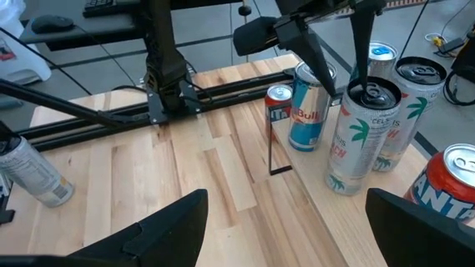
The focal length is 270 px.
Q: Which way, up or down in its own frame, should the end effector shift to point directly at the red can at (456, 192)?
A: down
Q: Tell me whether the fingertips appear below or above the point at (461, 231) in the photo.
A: above
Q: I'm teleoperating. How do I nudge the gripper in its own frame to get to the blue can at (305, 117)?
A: 4.3 cm to the right, 2.8 cm down, 26.2 cm forward
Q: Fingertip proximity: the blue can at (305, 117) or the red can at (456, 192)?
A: the red can
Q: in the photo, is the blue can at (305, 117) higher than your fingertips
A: yes
